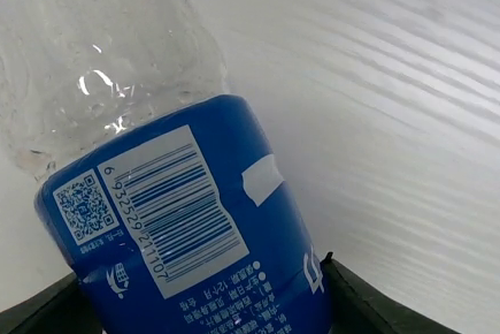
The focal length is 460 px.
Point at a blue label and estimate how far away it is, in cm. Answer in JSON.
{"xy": [175, 222], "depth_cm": 10.5}
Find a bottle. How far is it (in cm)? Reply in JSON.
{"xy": [93, 67], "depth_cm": 17.6}
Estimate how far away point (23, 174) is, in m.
0.193
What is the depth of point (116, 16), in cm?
17.1
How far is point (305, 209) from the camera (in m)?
0.170
